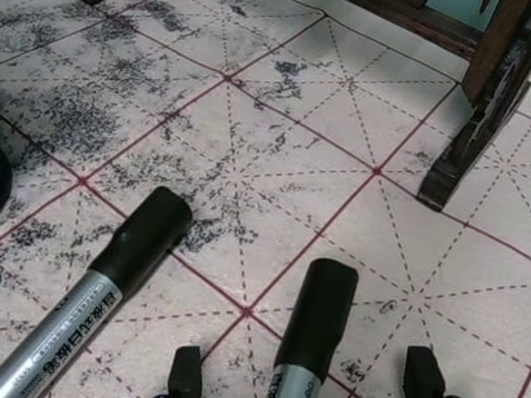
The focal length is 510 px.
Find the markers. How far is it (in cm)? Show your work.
Location: (63, 331)
Endpoints: (16, 346), (53, 379)
Apparent size = √((53 - 16)² + (379 - 346)²) = 50 px
Real size ≈ 1.7 cm
Distance from the camera = focal length × real size / apparent size = 510 × 1.7 / 50 = 17.3 cm
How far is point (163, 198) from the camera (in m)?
0.213
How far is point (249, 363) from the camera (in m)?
0.189
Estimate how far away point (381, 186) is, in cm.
25.0
